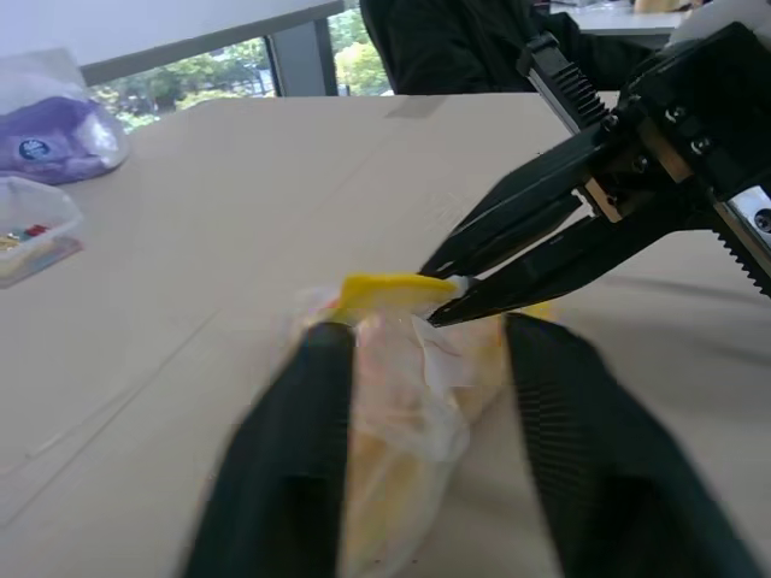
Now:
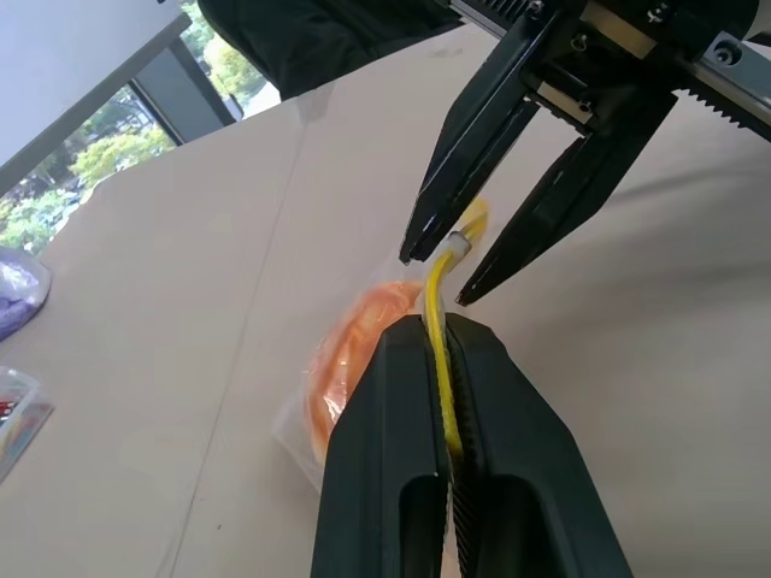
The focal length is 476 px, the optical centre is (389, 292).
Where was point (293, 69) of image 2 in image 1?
[418, 75]
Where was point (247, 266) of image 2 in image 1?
[308, 200]
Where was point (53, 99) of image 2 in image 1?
[199, 20]
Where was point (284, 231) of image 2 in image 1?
[354, 186]
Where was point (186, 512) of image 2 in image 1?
[162, 362]
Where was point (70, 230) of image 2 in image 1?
[163, 125]
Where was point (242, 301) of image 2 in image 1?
[292, 224]
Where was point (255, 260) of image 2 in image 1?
[318, 198]
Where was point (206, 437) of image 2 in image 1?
[209, 313]
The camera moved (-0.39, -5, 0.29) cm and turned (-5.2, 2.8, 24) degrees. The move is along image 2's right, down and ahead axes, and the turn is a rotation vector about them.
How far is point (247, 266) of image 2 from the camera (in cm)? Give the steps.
Same point in image 1: (308, 200)
Lens distortion: small
Corrected for the turn = (308, 200) rotated by (5.2, -2.8, -24) degrees = (242, 202)
Parallax in y = 202 - 266 = -64 px
Pixels from centre = 202 - 292 = -90 px
Depth = (focal length × move down - pixels from centre × move ahead) / parallax = (476 × (-5) - (-90) × 0.29) / (-64) = (-2380 - (-26.1)) / (-64) = -2353.9 / (-64) = 36.8 cm
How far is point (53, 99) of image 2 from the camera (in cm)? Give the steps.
Same point in image 1: (199, 20)
Lens distortion: too large to triangulate
Depth by eye ≈ 80.6 cm
